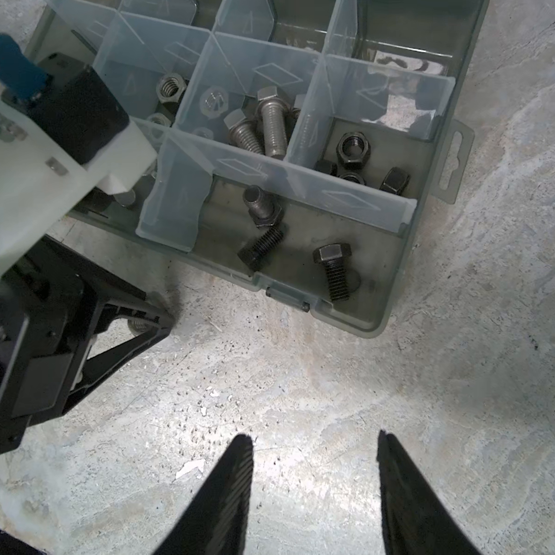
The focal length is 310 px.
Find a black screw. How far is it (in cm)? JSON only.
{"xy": [251, 255], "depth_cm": 20.6}
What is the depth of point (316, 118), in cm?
19.0
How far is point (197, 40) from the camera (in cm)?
20.1
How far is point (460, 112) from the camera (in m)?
0.217
